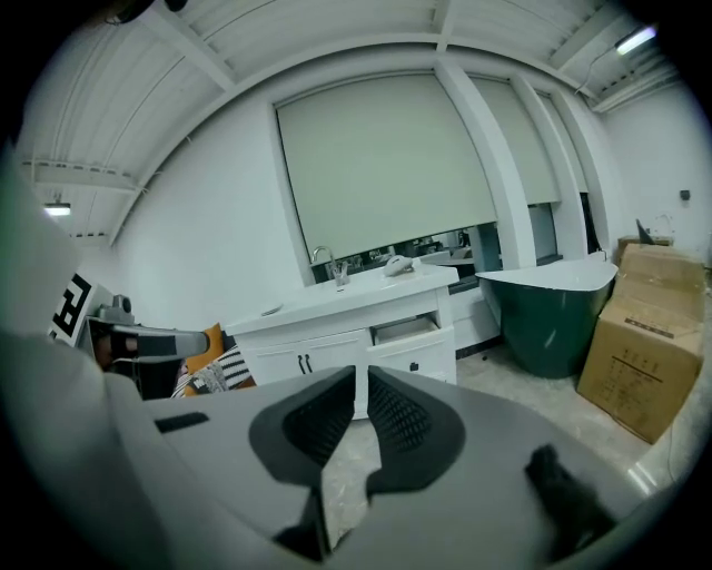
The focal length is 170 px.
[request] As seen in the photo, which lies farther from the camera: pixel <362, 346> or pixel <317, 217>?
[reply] pixel <317, 217>
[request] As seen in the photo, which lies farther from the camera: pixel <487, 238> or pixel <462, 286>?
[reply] pixel <487, 238>
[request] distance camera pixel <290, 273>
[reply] 112.6cm
